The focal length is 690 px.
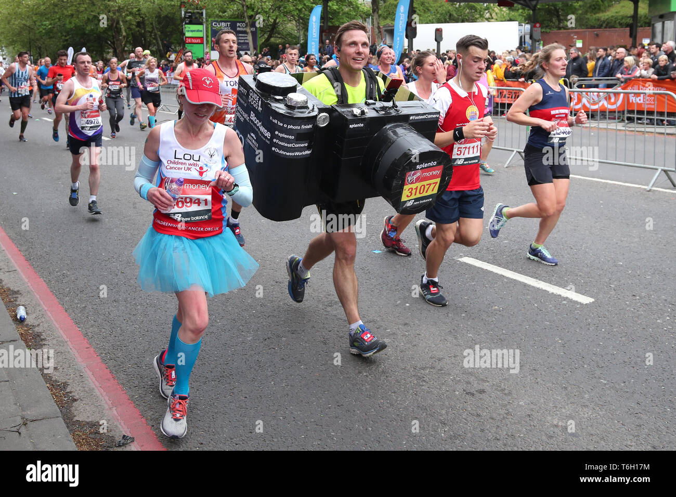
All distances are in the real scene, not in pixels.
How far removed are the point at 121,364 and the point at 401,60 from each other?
888 inches

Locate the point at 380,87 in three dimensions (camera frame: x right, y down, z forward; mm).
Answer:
(278, -1056, 4555)

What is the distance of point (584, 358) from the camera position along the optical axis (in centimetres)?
453

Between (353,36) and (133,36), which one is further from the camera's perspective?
(133,36)

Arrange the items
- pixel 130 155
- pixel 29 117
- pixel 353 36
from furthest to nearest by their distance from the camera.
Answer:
pixel 29 117
pixel 130 155
pixel 353 36

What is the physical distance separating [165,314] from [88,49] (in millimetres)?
56785

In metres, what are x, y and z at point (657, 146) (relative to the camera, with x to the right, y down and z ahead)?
(5.39, -1.72, 11.72)

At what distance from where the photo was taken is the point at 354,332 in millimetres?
4543

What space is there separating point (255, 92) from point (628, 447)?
2.76m

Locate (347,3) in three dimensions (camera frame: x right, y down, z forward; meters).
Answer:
(0.70, -17.71, 50.25)

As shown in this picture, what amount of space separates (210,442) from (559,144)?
435 centimetres

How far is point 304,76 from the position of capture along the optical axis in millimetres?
4496

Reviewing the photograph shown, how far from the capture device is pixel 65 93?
8.43 metres

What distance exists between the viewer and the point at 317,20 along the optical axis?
91.2 feet

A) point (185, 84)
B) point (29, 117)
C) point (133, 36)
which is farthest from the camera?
point (133, 36)

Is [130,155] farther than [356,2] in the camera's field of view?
No

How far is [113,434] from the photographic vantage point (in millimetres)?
3680

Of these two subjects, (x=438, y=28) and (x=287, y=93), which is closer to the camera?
(x=287, y=93)

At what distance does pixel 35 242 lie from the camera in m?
7.42

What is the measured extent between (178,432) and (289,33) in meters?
53.1

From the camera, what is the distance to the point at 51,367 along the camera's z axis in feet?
14.6

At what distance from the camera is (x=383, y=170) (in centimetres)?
373
